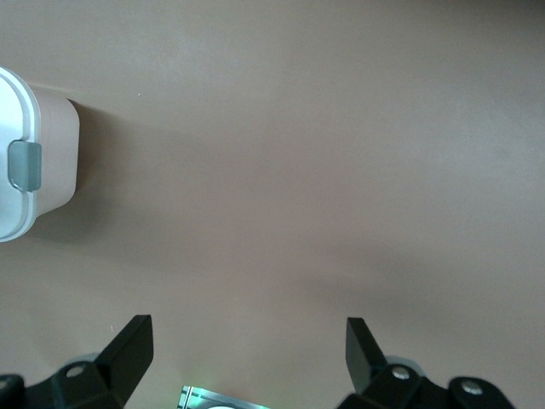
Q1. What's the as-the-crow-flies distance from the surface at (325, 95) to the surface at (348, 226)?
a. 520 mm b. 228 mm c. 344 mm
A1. b

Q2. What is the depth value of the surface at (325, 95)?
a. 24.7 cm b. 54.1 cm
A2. b

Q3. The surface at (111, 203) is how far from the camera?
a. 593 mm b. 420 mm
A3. a

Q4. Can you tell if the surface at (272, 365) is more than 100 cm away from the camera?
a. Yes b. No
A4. b

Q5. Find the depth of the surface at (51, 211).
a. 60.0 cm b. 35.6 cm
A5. a

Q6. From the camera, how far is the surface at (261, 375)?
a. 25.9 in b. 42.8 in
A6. a

